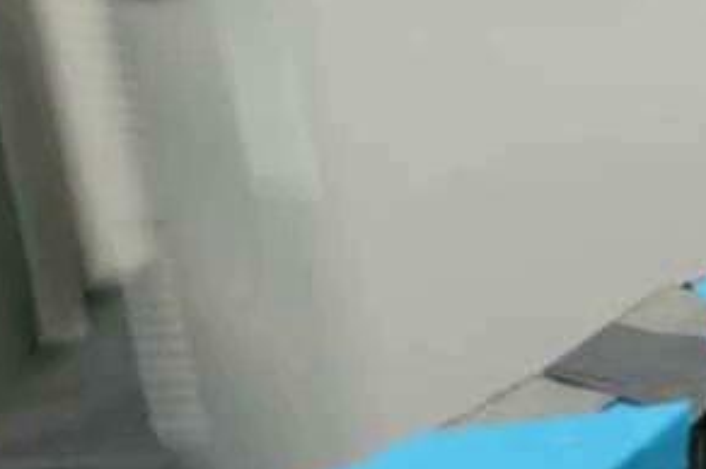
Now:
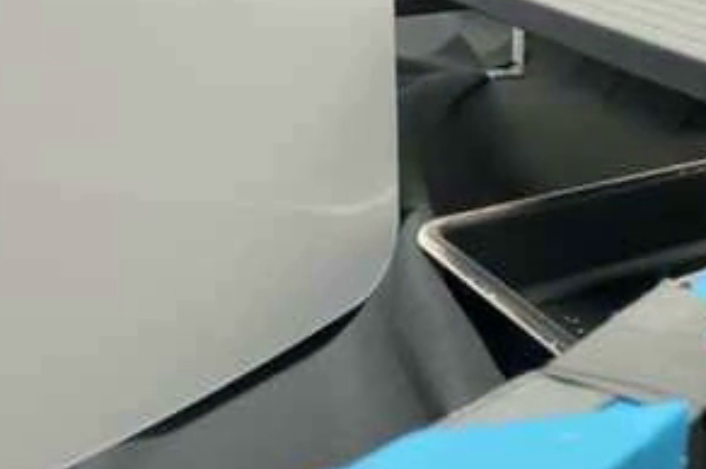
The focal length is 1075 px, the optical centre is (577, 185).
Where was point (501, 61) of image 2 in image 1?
out of view
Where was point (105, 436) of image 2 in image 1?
out of view
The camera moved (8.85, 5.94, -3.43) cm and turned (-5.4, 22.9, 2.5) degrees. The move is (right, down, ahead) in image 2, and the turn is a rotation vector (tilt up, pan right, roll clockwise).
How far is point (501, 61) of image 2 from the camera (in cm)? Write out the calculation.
Same point in image 1: out of view, so can't triangulate
Estimated depth ≈ 84.5 cm
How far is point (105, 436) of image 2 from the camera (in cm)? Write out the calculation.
Same point in image 1: out of view, so can't triangulate
Estimated depth ≈ 35.6 cm
